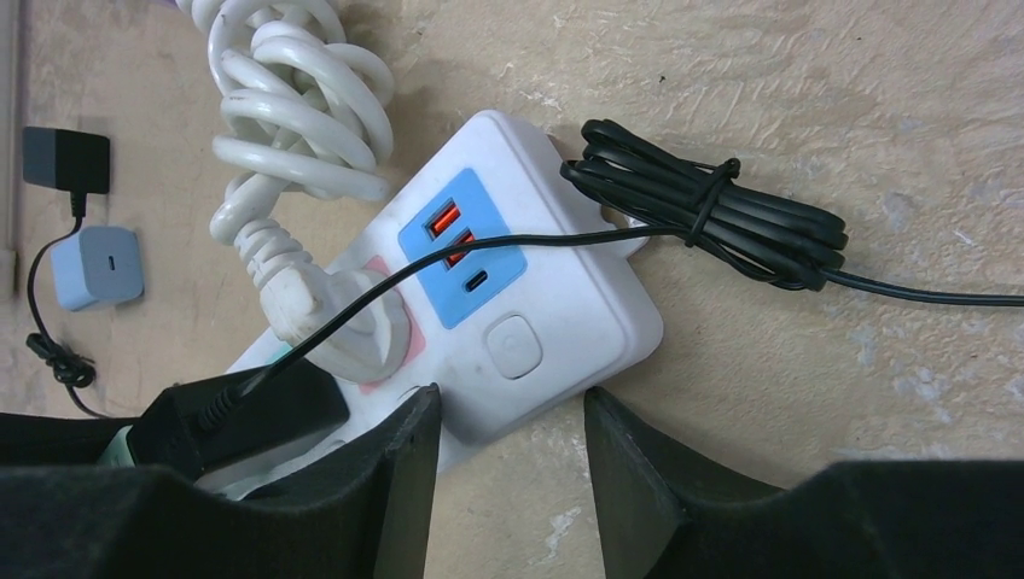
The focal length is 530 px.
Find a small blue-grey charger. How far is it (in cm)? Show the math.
Position in the image: (94, 259)
Opposite edges: (90, 226), (103, 306)
Span in pixels = √((103 − 90)² + (306 − 226)²) = 81 px
Real span ≈ 4.4 cm
Distance from the camera = focal length × real span ÷ span in pixels = 530 × 4.4 ÷ 81 = 28.8 cm
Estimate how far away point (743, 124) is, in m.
0.135
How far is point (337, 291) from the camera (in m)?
0.149
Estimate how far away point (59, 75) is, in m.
0.342
